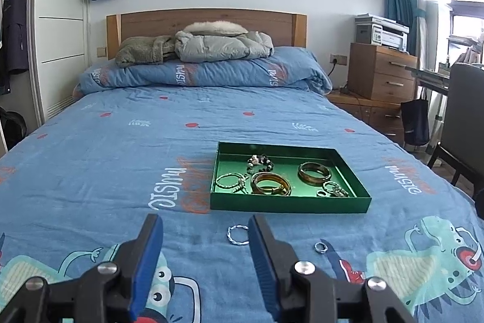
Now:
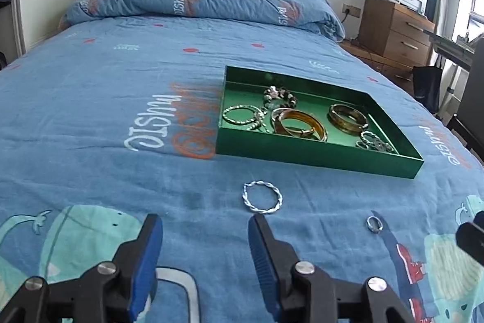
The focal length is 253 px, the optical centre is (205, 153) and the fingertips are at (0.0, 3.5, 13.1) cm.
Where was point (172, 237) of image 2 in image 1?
[183, 260]
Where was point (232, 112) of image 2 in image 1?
[223, 179]
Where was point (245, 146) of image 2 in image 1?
[230, 203]
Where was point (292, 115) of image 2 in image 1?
[267, 177]
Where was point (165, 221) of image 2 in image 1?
[178, 251]
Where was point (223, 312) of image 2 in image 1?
[214, 300]
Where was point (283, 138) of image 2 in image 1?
[257, 196]
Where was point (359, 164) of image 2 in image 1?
[316, 208]
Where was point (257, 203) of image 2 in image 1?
[236, 238]
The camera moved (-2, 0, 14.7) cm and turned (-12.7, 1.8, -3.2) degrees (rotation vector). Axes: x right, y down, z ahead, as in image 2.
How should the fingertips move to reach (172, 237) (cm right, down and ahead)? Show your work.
Match in image 1: (183, 260)
Lens distortion: too large to triangulate
Depth by eye ~ 20.6 cm
Right of the camera ~ -2.9 cm
Down from the camera ~ 7.1 cm
From the fingertips = (right, down, depth) - fingertips = (-2.9, 7.1, 20.6) - (0.0, 3.5, 13.1) = (-2.9, 3.6, 7.5) cm
Would the fingertips close on that exact spot? no
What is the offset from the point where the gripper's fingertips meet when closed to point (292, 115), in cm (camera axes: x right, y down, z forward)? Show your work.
Match in image 1: (267, 177)
Lens distortion: too large to triangulate
Depth by eye ~ 34.4 cm
Right of the camera ~ 12.4 cm
Down from the camera ~ -5.3 cm
From the fingertips = (right, down, depth) - fingertips = (12.4, -5.3, 34.4) - (0.0, 3.5, 13.1) = (12.4, -8.8, 21.3) cm
Would the fingertips close on that exact spot? no
